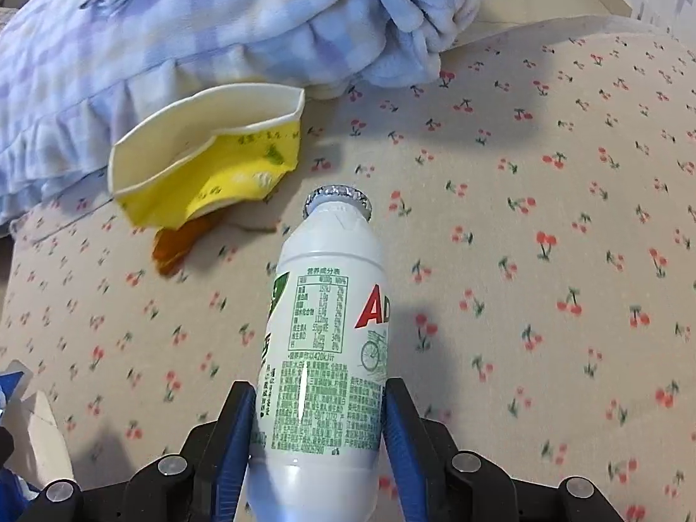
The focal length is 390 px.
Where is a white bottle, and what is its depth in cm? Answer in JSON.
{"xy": [315, 445], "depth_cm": 9.5}
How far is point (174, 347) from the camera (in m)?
0.23
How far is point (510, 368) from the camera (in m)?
0.17
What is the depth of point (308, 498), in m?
0.09
